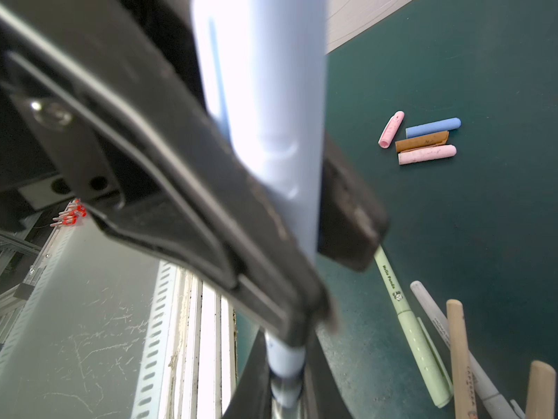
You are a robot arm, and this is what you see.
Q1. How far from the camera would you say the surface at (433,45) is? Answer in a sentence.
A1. It's about 15 inches away.

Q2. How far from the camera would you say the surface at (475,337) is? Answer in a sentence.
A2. It's about 7 inches away.

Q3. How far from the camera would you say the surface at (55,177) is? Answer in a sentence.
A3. It's about 3 inches away.

